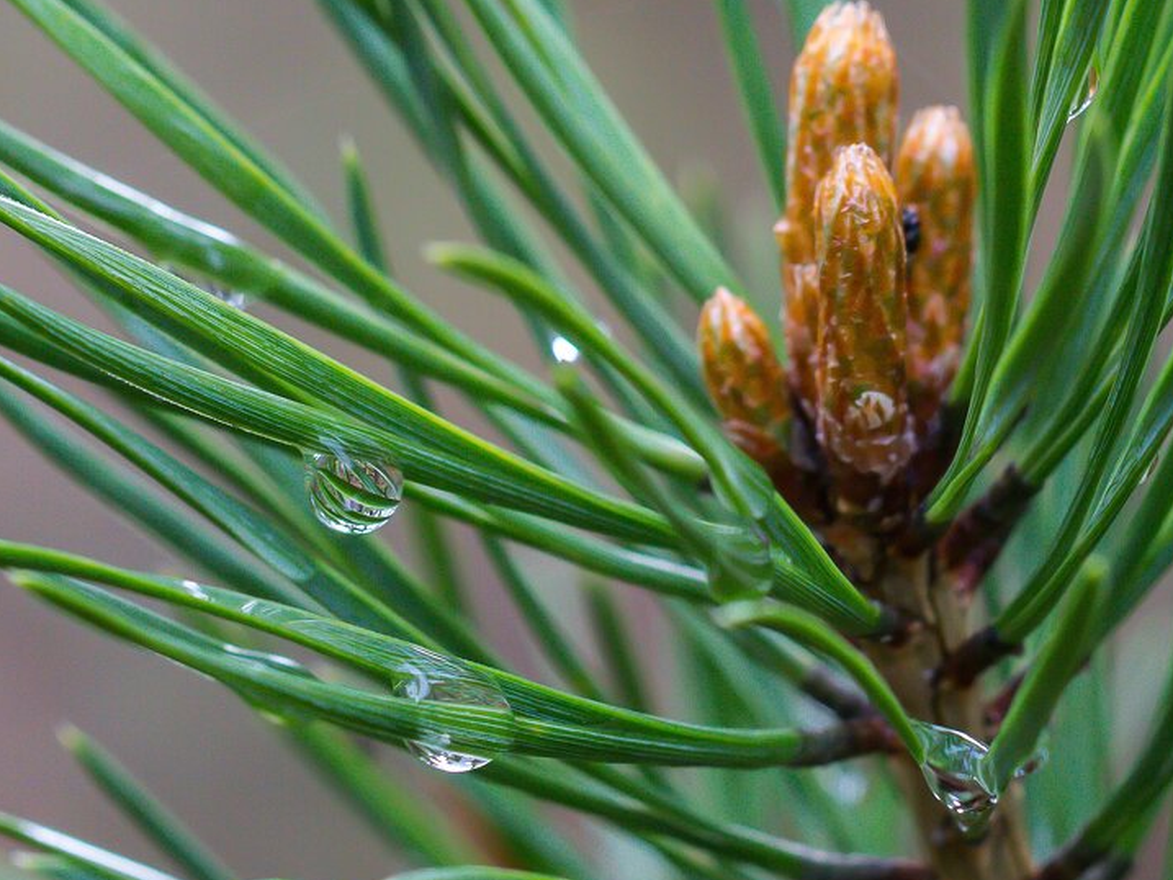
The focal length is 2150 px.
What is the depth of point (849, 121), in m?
0.086
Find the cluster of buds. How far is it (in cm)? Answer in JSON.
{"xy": [854, 287], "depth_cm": 8.1}
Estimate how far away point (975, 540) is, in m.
0.087
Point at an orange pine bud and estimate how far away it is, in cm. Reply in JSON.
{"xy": [862, 316], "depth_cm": 8.2}
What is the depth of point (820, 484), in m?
0.087
